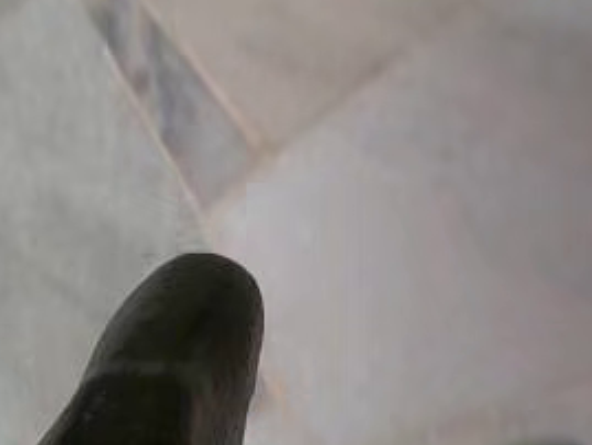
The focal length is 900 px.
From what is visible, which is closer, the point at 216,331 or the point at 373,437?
the point at 216,331

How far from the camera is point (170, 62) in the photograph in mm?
624

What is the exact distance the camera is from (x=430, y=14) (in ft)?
1.992

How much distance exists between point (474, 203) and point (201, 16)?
0.739ft

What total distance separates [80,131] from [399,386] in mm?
272

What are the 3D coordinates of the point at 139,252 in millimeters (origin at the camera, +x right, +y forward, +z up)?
(-100, 595, -20)

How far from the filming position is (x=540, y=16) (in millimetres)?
596

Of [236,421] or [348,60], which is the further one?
[348,60]

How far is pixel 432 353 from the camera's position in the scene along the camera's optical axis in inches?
21.60

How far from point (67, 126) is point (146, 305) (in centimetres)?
55.2

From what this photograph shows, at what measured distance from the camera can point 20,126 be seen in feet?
2.064

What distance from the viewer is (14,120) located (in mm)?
631

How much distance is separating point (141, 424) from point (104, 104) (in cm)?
57.5

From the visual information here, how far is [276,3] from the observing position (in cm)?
62.4

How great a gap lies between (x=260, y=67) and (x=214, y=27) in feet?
0.143

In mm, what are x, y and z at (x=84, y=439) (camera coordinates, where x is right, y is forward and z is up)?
(-15, 67, -16)

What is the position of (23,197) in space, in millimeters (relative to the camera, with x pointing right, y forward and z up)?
(-178, 617, 16)

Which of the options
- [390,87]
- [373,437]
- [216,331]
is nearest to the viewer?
[216,331]

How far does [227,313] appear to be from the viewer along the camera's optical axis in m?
0.094

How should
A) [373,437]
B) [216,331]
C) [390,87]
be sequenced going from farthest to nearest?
[390,87] → [373,437] → [216,331]

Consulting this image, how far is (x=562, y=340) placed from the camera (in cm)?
53.9

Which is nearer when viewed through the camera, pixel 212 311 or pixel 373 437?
pixel 212 311

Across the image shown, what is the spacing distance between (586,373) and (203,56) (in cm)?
32.6
